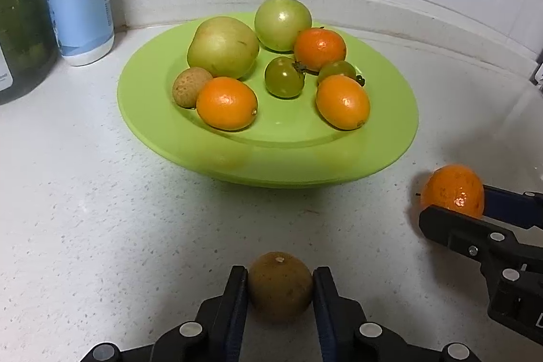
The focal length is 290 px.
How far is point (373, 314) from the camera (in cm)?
12.6
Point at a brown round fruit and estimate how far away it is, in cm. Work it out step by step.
Pixel: (280, 292)
Edges: (280, 251), (280, 323)
Span in pixels = 323 − 251 = 72 px
True span ≈ 2.8 cm
Distance = focal length × true span ÷ span in pixels = 290 × 2.8 ÷ 72 = 11.3 cm
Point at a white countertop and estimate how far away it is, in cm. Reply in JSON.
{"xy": [69, 235], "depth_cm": 12.6}
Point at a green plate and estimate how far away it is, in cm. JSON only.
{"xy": [150, 125], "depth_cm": 15.2}
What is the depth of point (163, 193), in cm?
14.8
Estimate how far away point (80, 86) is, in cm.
19.5
